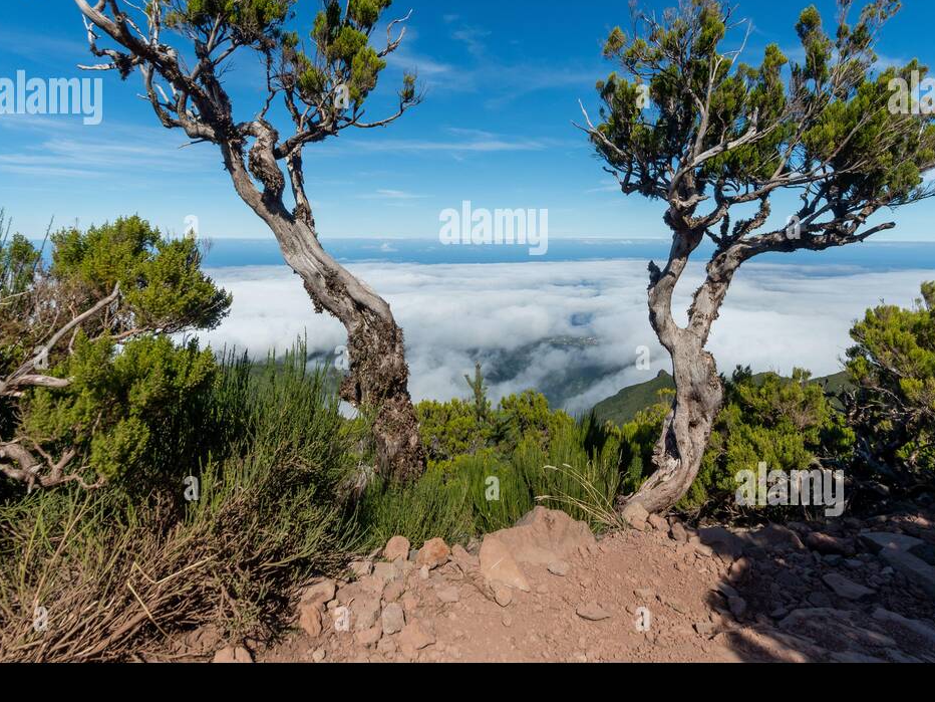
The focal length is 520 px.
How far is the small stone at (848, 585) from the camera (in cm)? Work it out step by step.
Opposite edges: (823, 574), (870, 596)
Physical span ~ 35.0 cm
Span in the image = sqrt((870 - 823)**2 + (596 - 574)**2) = 52 px
Depth = focal length * physical span / span in the image = 520 * 35.0 / 52 = 350.0 cm
